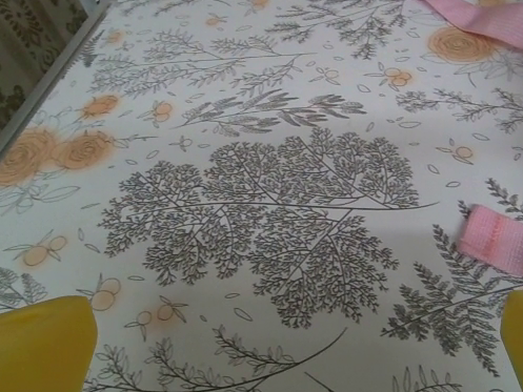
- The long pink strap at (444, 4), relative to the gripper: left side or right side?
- Right.
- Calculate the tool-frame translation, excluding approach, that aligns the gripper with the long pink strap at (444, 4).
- Right by 108 mm, then up by 46 mm.
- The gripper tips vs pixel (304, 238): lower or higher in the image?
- Lower.
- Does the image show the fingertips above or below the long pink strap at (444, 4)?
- Below.
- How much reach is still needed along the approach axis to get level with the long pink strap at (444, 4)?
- 241 mm.
